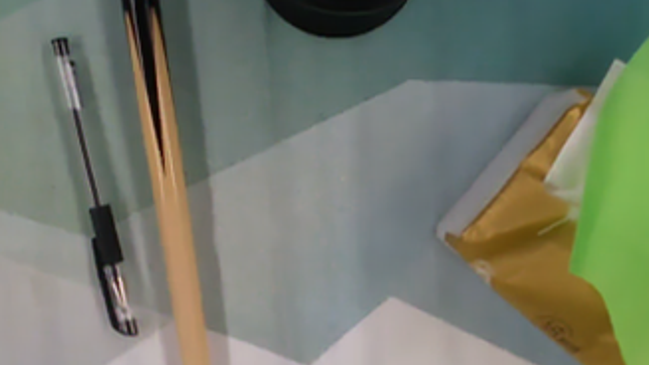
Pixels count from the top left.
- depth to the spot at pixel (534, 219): 39.5 cm
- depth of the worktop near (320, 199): 44.7 cm
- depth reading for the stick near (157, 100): 42.8 cm
